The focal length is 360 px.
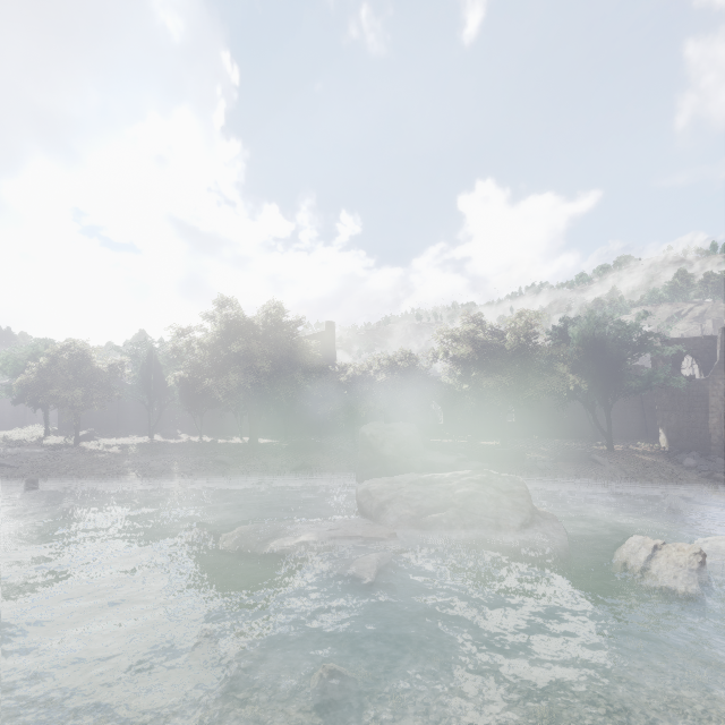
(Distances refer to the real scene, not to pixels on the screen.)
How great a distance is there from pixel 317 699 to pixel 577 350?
28.1 meters

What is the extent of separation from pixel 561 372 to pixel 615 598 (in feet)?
63.7

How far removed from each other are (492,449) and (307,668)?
1001 inches

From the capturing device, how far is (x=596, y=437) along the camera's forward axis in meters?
35.9

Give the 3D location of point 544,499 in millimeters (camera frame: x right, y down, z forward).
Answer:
(11254, 8449, 22438)

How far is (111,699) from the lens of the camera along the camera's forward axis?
25.5 ft

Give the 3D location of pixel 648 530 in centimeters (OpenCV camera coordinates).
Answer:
(1446, 851, 1833)

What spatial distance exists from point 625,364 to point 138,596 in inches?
1342

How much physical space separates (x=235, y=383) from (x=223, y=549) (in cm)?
1160

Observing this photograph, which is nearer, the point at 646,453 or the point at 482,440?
the point at 646,453

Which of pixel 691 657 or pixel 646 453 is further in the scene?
pixel 646 453

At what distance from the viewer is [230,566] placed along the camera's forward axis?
45.7 feet

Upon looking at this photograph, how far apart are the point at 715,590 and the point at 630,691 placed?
735cm

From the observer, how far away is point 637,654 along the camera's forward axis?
9.37 meters

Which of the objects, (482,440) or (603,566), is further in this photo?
(482,440)

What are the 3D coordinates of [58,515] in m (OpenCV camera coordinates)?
(-14.79, 7.46, 17.62)

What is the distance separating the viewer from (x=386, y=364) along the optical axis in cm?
3170

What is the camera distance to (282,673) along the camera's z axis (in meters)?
8.59

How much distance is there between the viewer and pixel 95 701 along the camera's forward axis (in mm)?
7707

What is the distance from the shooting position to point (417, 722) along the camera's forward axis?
7.20 m

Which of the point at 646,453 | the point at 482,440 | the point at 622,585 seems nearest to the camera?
the point at 622,585

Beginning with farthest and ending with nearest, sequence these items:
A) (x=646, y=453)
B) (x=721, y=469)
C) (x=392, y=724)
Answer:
(x=646, y=453) > (x=721, y=469) > (x=392, y=724)

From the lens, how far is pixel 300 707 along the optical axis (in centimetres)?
758
